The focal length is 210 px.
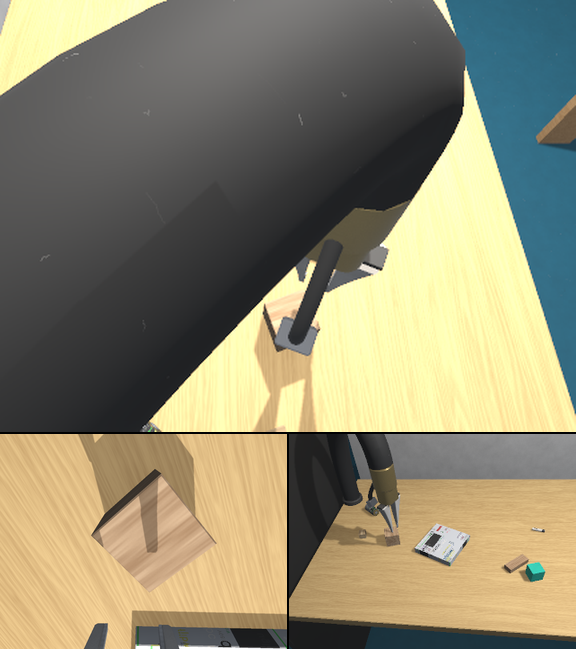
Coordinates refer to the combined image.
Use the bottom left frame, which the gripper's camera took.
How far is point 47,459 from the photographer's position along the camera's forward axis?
14.8cm

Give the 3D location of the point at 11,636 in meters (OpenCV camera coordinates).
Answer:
(-0.129, 0.093, 0.206)

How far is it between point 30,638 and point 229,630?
19.3 centimetres

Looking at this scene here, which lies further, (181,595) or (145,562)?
(181,595)

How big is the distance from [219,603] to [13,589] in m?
0.185

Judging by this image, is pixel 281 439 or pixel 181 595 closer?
pixel 281 439

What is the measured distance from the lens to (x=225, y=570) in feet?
0.600

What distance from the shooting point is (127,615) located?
199 millimetres

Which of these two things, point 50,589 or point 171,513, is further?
point 50,589

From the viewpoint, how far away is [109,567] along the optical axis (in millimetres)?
180

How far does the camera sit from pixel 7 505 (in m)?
0.159

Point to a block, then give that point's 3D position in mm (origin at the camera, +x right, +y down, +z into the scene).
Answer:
[152, 532], at (5, -5, 116)

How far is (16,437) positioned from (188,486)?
0.123 meters

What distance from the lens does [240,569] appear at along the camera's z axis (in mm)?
183

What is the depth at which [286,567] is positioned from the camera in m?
0.183

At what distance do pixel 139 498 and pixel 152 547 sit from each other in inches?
1.12

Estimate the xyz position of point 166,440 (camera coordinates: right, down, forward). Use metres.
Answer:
(0.015, -0.069, 0.145)

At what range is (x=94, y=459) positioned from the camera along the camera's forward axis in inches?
5.84
